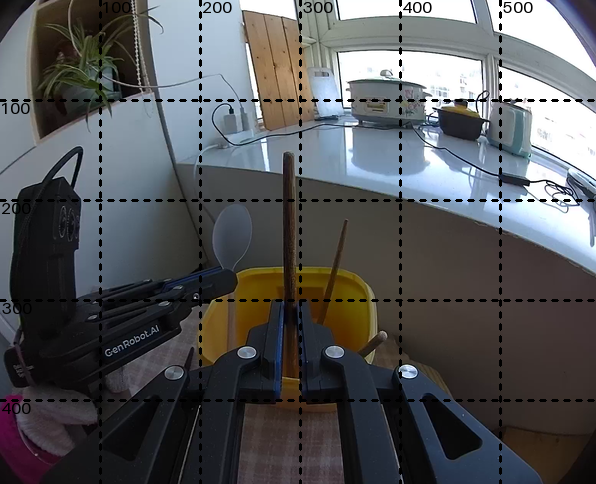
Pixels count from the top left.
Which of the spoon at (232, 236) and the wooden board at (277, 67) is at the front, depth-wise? spoon
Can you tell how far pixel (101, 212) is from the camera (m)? 0.378
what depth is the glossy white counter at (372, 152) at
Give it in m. 0.380
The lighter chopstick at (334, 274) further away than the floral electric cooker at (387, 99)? No
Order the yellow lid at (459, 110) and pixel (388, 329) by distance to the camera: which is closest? pixel (388, 329)
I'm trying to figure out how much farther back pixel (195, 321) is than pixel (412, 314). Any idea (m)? 0.054
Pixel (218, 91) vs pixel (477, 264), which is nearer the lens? pixel (477, 264)
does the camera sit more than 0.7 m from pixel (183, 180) No
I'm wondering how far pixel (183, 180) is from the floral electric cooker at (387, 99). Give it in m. 0.584
